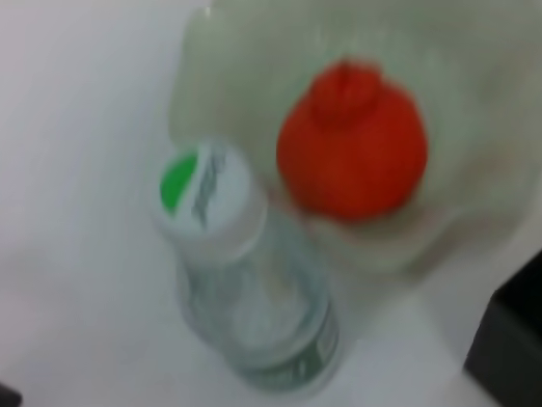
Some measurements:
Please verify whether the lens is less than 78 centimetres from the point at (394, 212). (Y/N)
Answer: Y
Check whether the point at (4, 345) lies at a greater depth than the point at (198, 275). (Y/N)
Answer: Y
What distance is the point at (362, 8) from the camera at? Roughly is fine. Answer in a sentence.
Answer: From where the picture was taken, the point at (362, 8) is about 40 centimetres away.
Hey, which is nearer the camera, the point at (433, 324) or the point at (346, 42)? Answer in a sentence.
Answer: Comparing the point at (433, 324) and the point at (346, 42), the smaller distance from the camera belongs to the point at (433, 324).
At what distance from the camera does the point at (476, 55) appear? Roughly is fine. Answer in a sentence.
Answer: The camera depth at the point at (476, 55) is 37 centimetres.
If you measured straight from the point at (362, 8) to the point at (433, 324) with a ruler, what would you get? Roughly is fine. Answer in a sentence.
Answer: Taking depth into account, the point at (362, 8) and the point at (433, 324) are 20 centimetres apart.
